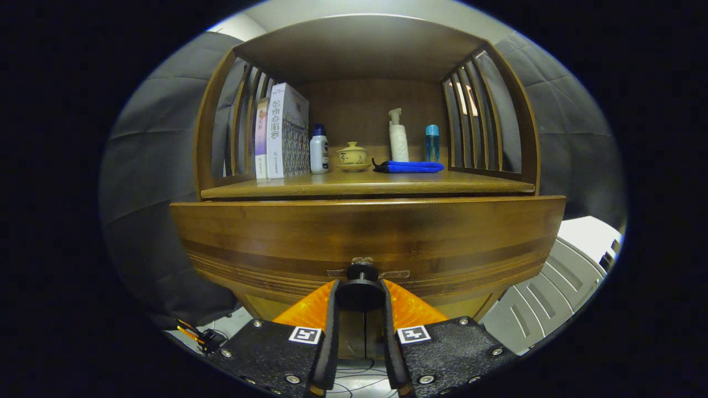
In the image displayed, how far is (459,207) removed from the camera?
13.8 centimetres

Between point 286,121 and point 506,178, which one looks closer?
point 506,178

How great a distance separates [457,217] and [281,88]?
410 millimetres

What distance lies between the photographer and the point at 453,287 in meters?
0.155

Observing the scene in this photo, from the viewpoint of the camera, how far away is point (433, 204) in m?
0.139

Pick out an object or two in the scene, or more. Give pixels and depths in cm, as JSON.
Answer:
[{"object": "drawer knob", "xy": [360, 287], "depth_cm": 11.6}]

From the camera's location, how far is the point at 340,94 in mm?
454

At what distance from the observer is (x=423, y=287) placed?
0.511 ft

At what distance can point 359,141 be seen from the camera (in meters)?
0.495

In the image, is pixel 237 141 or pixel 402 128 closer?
pixel 237 141

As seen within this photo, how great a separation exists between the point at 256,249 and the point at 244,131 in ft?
1.056

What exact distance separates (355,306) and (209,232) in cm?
19.2

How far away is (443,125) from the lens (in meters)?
0.467

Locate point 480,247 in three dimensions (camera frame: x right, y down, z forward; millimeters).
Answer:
(119, 47, 146)

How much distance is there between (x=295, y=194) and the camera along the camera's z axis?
20.1 centimetres

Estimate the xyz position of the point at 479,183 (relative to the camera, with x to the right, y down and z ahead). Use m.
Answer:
(0.154, -0.034, 0.194)

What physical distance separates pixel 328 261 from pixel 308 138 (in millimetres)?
453

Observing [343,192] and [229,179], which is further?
[229,179]
